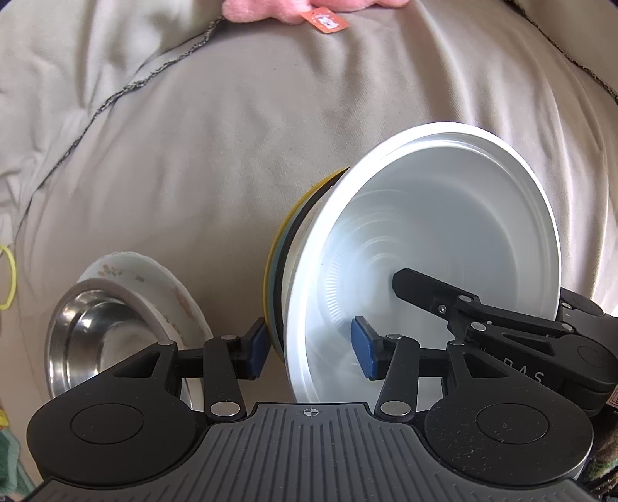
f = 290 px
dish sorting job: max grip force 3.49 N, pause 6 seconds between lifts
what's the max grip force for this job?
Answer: the max grip force is 3.49 N.
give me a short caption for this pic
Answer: robot gripper over dishes on beige fabric
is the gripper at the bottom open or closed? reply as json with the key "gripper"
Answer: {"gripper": "open"}
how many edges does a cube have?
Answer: 12 edges
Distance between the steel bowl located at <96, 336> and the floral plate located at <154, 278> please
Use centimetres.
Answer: 9.3
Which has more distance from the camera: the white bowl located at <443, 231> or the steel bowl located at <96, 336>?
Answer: steel bowl
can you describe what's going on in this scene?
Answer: a black gripper is reaching over a big white dish with other rims showing behind it, all on wrinkled beige fabric. to the left there's a shiny metal bowl against a dish with a floral pattern. part of something pink and fuzzy with an orange tag shows at the top.
